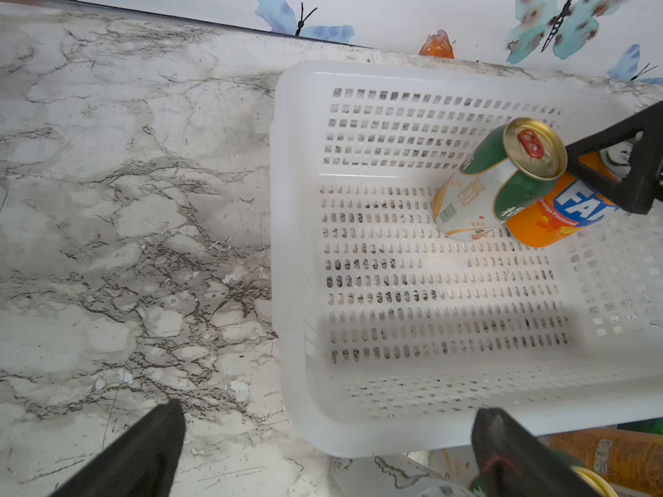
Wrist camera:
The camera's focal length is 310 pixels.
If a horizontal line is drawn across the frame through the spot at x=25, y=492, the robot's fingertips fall above it.
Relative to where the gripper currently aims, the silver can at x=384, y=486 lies 0.028 meters to the right and 0.083 meters down.
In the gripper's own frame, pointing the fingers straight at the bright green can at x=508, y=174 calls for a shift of 0.137 meters to the right and 0.024 meters up.
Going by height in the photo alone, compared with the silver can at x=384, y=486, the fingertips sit higher.
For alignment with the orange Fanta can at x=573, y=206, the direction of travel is right.
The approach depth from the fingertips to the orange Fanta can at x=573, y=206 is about 0.191 meters.
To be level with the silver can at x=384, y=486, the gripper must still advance 0.026 meters.
